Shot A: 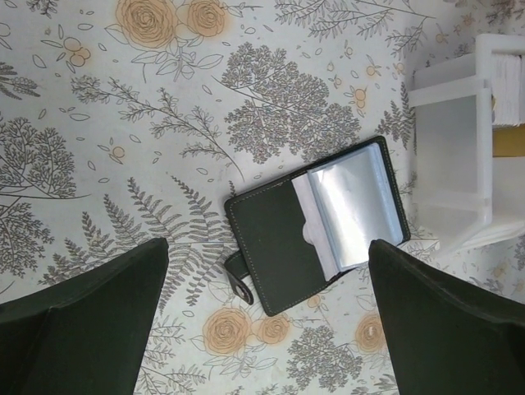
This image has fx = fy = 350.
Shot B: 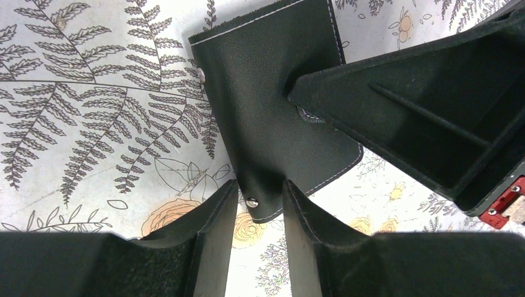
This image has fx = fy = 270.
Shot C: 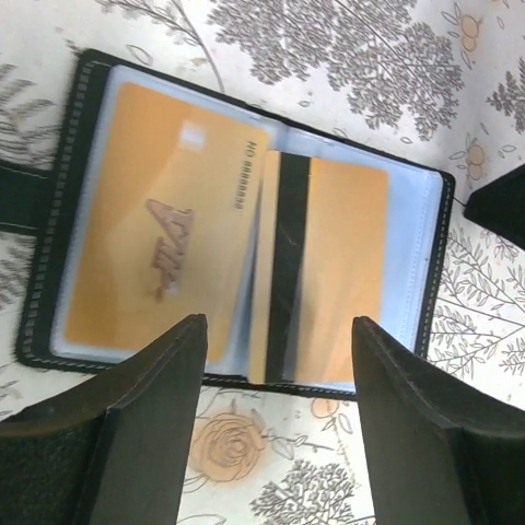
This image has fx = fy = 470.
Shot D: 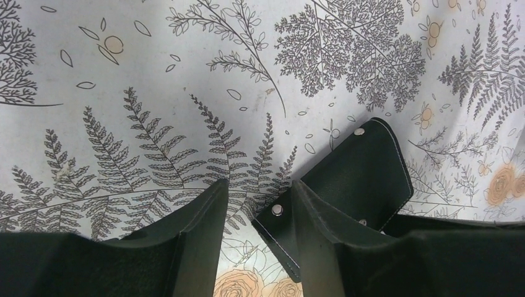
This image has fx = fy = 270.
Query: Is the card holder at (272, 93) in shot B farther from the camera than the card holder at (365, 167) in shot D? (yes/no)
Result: No.
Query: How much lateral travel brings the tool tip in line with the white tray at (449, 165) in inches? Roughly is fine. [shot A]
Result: 6 inches right.
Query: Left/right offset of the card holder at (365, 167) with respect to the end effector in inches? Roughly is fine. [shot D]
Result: 3 inches right.
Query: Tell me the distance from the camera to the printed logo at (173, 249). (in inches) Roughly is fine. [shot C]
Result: 6 inches.
